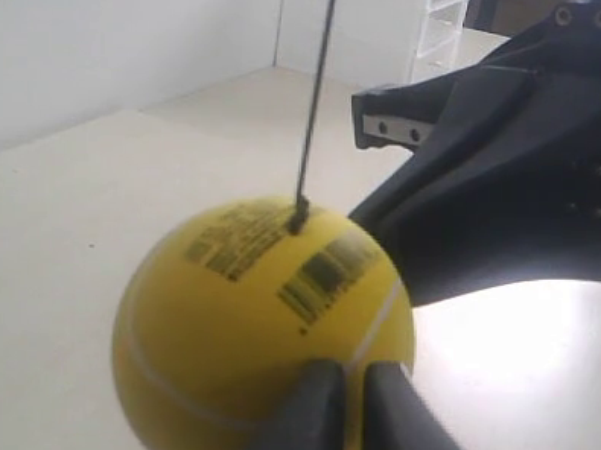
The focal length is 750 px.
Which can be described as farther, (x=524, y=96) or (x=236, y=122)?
(x=236, y=122)

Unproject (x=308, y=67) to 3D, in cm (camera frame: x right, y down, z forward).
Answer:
(1.3, -25.3, 121.3)

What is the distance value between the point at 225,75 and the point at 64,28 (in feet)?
1.128

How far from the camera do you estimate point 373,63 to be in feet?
3.848

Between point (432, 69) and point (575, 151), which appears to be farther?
point (432, 69)

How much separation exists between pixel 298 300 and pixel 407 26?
41.95 inches

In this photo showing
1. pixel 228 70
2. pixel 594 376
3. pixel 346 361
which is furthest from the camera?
pixel 228 70

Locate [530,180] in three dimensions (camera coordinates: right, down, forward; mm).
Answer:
(63, -12, 200)

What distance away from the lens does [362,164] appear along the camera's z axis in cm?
86.2

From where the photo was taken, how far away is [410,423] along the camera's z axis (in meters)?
0.092

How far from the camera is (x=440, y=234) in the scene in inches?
8.14

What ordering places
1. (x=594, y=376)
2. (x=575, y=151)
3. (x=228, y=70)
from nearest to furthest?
(x=575, y=151)
(x=594, y=376)
(x=228, y=70)

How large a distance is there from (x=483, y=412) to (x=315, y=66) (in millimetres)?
825

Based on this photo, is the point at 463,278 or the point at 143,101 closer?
the point at 463,278

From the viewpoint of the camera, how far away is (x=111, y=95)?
0.882 meters

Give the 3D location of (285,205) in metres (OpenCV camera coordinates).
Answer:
(-0.003, -0.004, 0.143)

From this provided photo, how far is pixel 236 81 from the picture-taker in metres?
1.104

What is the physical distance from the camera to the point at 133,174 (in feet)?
2.456

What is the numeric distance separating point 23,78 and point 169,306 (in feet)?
2.232

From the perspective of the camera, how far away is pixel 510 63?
9.02 inches

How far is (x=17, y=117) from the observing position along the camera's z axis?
0.762 metres

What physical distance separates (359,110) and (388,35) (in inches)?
35.77

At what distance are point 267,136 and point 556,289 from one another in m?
0.408
